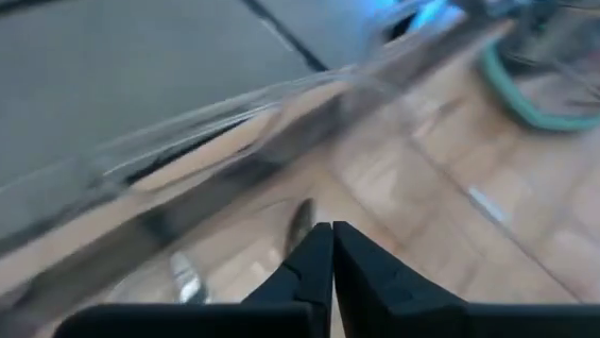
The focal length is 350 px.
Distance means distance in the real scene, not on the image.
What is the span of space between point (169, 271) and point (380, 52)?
0.793 feet

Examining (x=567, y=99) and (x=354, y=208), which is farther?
(x=567, y=99)

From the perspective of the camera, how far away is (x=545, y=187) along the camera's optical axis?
297 millimetres

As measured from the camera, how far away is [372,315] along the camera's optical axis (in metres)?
0.064

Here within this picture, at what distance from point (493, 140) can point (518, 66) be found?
79 millimetres

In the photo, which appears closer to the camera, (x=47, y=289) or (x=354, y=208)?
(x=47, y=289)

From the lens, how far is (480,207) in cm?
26.9

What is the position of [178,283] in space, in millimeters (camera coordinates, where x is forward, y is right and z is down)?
(190, -68, 64)

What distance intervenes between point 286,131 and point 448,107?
0.551ft

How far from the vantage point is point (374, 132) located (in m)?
0.280

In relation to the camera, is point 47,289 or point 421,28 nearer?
point 47,289

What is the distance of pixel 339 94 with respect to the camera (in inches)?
10.55

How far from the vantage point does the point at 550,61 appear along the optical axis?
0.989 ft

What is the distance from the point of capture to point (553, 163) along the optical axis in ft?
1.033

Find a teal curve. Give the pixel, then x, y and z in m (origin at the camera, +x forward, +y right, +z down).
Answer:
(538, 105), at (0.314, 0.220, -0.058)

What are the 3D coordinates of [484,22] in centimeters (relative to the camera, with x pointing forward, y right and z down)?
(35.8, 19.3, -15.2)

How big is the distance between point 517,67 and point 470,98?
50mm

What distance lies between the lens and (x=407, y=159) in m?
0.275
